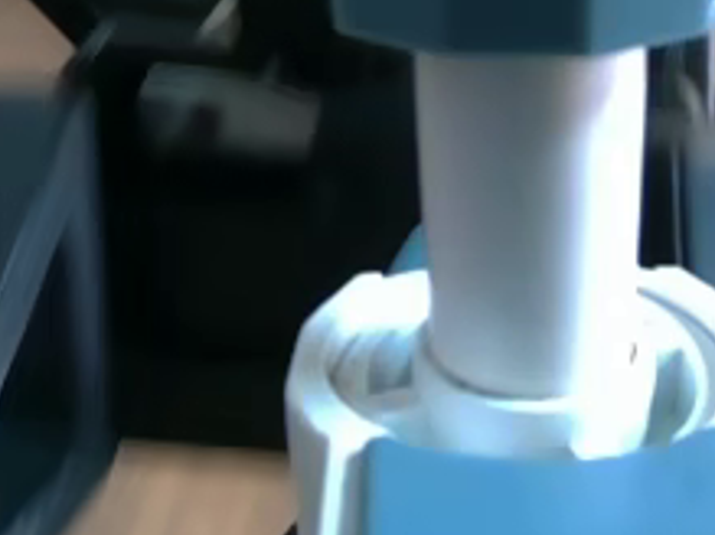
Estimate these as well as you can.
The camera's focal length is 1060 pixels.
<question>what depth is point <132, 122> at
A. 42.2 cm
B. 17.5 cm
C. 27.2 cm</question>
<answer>B. 17.5 cm</answer>
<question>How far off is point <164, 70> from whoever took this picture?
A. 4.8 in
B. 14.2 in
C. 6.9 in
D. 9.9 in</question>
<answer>C. 6.9 in</answer>
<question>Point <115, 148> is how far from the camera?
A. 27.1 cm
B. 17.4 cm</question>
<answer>B. 17.4 cm</answer>
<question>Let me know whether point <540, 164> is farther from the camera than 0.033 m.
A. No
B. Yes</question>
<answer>B. Yes</answer>
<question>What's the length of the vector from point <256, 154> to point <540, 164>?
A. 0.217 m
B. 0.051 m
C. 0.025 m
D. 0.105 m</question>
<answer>D. 0.105 m</answer>
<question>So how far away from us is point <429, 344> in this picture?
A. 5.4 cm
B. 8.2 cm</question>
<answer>B. 8.2 cm</answer>
